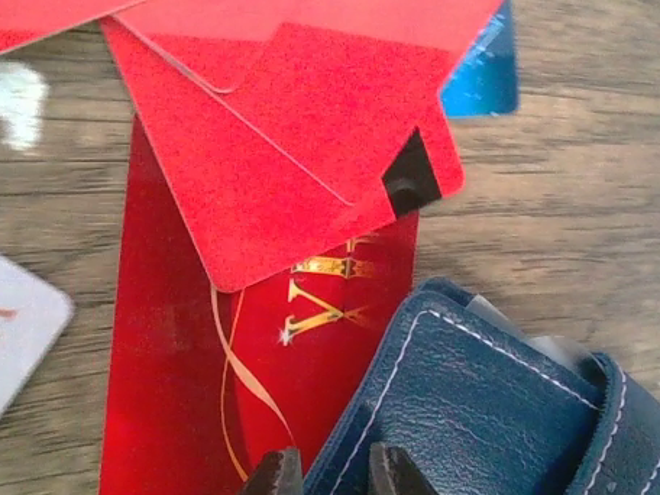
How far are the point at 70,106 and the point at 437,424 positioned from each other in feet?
0.257

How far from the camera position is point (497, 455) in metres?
0.098

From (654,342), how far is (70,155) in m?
0.132

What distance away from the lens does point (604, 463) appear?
100 millimetres

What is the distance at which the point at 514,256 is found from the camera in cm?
11.9

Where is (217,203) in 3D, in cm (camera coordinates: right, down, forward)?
(-1.9, -0.7, 9.6)

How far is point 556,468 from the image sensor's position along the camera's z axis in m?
0.102

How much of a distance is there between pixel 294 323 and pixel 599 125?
0.082 metres

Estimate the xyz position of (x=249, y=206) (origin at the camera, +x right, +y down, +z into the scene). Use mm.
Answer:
(-14, -7, 98)

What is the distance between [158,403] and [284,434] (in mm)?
23

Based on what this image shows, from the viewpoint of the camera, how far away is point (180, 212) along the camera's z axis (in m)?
0.094

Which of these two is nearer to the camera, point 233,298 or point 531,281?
point 233,298

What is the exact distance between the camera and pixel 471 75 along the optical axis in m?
0.114

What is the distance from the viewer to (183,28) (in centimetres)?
9.4

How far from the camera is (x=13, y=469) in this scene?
0.086 meters

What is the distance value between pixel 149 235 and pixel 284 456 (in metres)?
0.042

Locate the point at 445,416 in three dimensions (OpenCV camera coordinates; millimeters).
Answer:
(20, 29, 95)

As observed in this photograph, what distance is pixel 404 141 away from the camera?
0.108m

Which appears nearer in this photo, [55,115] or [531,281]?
[55,115]

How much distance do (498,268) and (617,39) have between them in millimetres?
60
